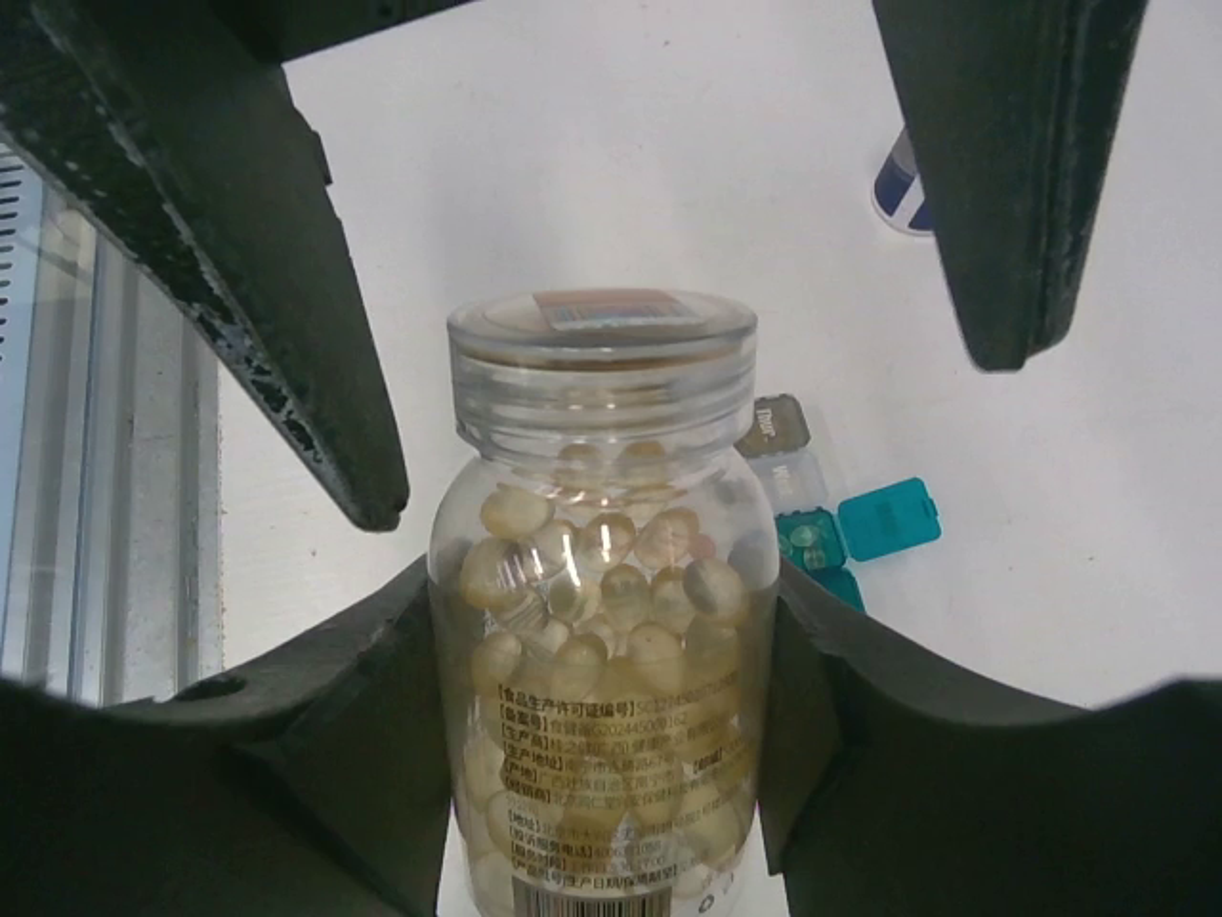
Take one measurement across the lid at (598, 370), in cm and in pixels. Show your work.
Actual size ≈ 3.6 cm
Edges: (452, 375), (752, 366)
Size in pixels = sqrt((752 - 452)^2 + (375 - 366)^2) = 300 px
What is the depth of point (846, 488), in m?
0.361
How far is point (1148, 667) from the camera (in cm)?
33.7
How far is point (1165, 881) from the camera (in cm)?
3.8
